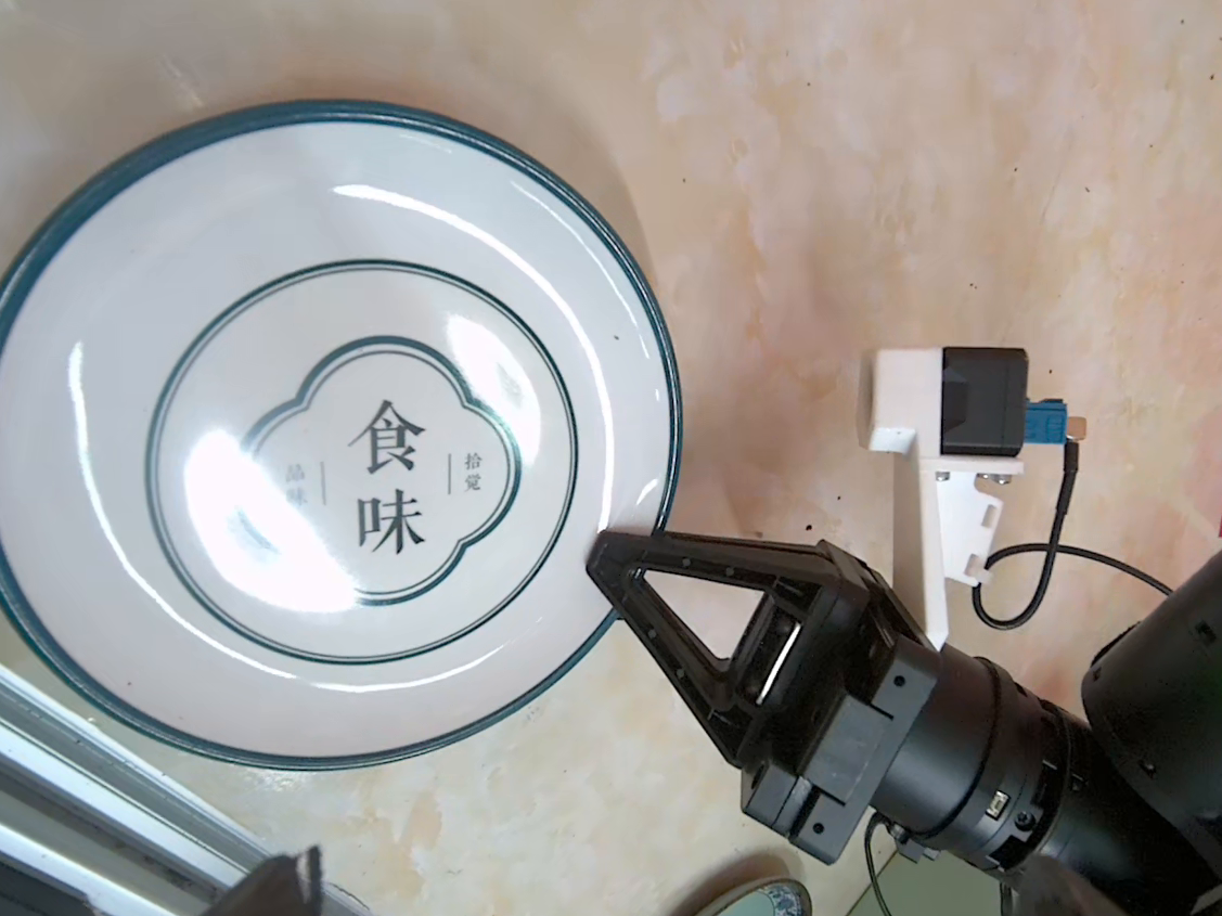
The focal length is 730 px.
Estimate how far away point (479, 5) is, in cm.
19.4
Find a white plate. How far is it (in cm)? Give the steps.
Pixel: (319, 399)
Edges: (156, 734), (476, 131)
Apparent span = √((476 − 156)² + (734 − 131)²) = 683 px
Physical span ≈ 17.8 cm
Distance from the camera = focal length × physical span ÷ apparent span = 730 × 17.8 ÷ 683 = 19.0 cm
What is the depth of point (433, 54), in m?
0.192
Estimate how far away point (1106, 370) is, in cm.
47.2
